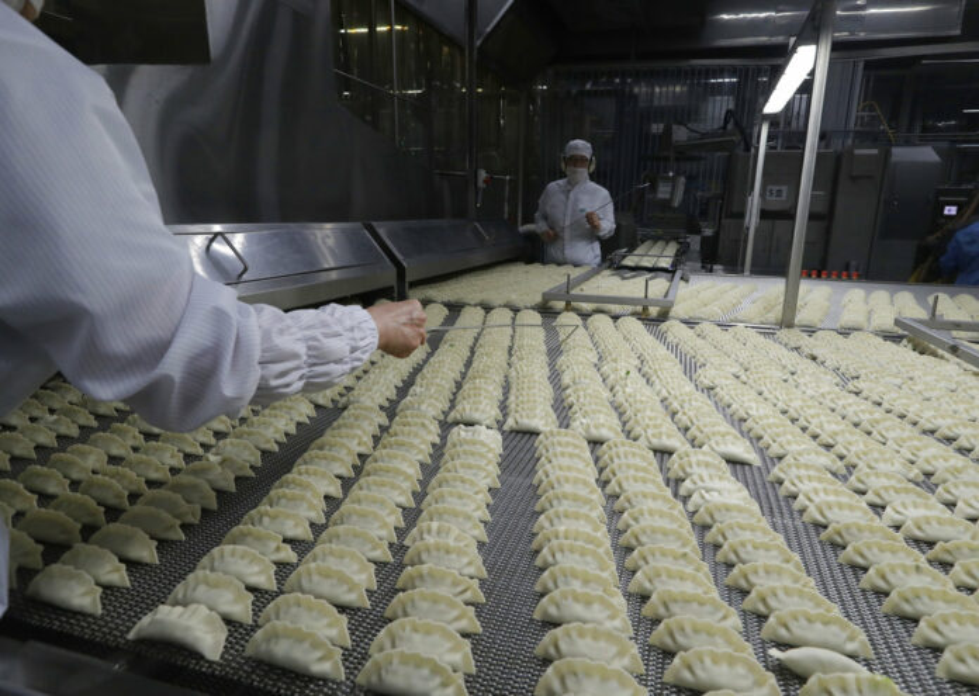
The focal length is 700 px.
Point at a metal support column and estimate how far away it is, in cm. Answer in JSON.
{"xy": [756, 194], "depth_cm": 453.7}
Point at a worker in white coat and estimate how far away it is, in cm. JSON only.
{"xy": [574, 211], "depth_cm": 489.7}
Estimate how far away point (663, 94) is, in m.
6.52
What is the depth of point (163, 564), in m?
1.38
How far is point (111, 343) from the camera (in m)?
1.15
